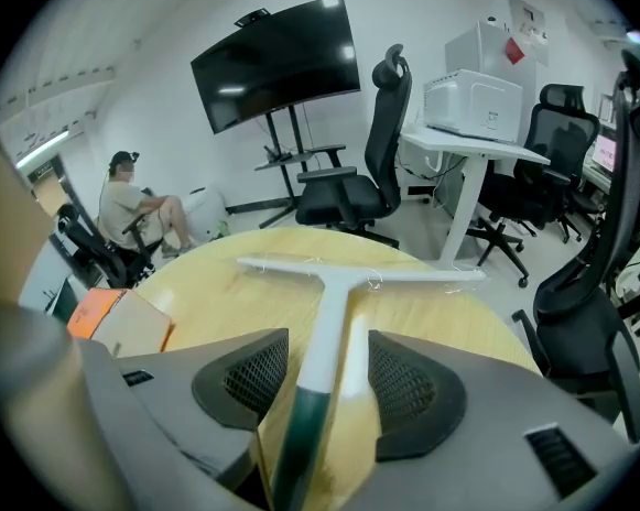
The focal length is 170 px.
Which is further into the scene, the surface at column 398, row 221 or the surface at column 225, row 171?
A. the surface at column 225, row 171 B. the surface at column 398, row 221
A
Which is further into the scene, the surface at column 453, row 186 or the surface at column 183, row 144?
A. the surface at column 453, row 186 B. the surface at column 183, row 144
B
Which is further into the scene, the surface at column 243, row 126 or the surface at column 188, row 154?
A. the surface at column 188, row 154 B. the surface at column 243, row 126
A
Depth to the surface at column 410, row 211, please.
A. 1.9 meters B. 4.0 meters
A
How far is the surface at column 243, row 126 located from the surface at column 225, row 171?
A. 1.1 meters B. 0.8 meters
B
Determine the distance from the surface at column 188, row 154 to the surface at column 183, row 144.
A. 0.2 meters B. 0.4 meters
A
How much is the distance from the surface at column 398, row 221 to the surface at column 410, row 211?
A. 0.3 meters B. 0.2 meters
A
